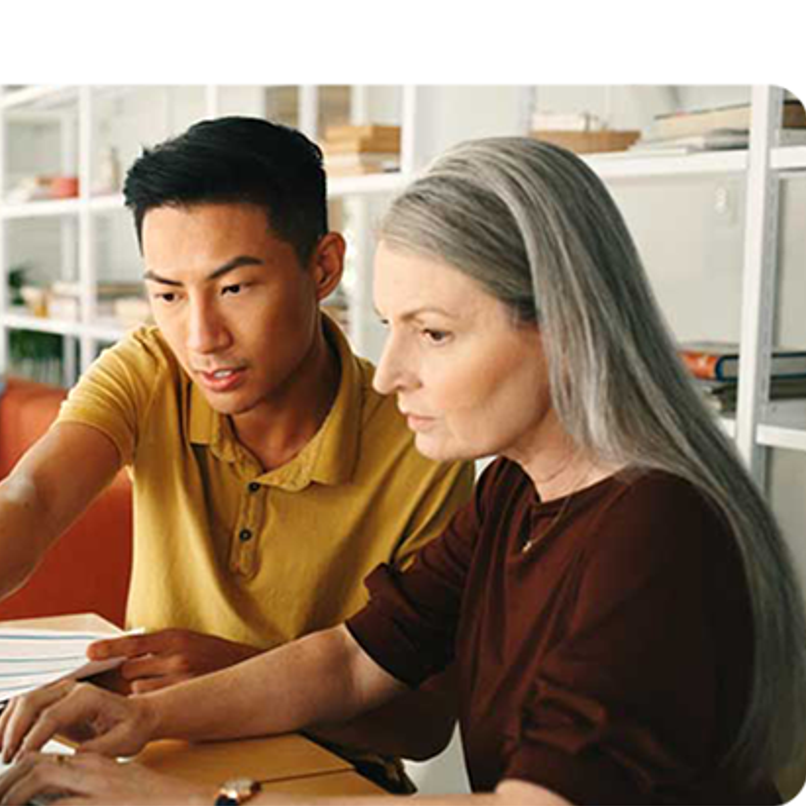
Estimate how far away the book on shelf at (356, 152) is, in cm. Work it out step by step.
Edge pixels: (322, 148), (401, 144)
True size ≈ 14.5 cm
Size in the image = √((401 - 322)² + (148 - 144)²) = 79 px
Focal length ≈ 1330 px
Depth = focal length · true size / size in the image = 1330 · 14.5 / 79 = 244.1 cm
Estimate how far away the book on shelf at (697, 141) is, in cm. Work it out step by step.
Edge pixels: (634, 147), (748, 138)
True size ≈ 14.3 cm
Size in the image = √((748 - 634)² + (147 - 138)²) = 114 px
Depth = focal length · true size / size in the image = 1330 · 14.3 / 114 = 166.8 cm
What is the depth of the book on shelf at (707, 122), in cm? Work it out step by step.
Edge pixels: (652, 127), (750, 118)
True size ≈ 12.4 cm
Size in the image = √((750 - 652)² + (127 - 118)²) = 98 px
Depth = focal length · true size / size in the image = 1330 · 12.4 / 98 = 168.3 cm
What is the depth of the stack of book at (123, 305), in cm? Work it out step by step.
Edge pixels: (97, 305), (149, 305)
True size ≈ 12.9 cm
Size in the image = 149 - 97 = 52 px
Depth = focal length · true size / size in the image = 1330 · 12.9 / 52 = 329.9 cm
